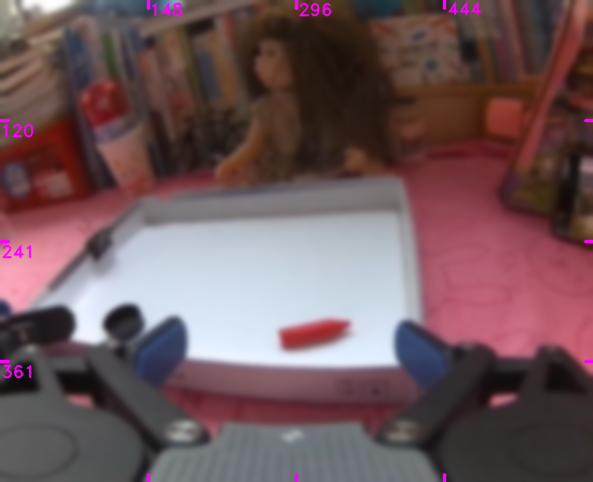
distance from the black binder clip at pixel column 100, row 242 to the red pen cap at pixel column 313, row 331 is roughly 24 centimetres
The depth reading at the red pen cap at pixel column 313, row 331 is 23 centimetres.
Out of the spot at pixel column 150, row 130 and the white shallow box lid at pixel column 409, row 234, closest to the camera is the white shallow box lid at pixel column 409, row 234.
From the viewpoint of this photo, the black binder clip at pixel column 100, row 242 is 35 centimetres away.
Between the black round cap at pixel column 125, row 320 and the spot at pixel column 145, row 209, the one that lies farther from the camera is the spot at pixel column 145, row 209.
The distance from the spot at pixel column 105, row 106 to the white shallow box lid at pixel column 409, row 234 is 43 centimetres.
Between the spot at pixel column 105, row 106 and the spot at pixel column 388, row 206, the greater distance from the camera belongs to the spot at pixel column 105, row 106.
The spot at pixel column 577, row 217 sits 26 centimetres from the camera.
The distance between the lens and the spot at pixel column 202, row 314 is 28 centimetres.
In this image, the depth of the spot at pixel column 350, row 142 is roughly 40 centimetres.
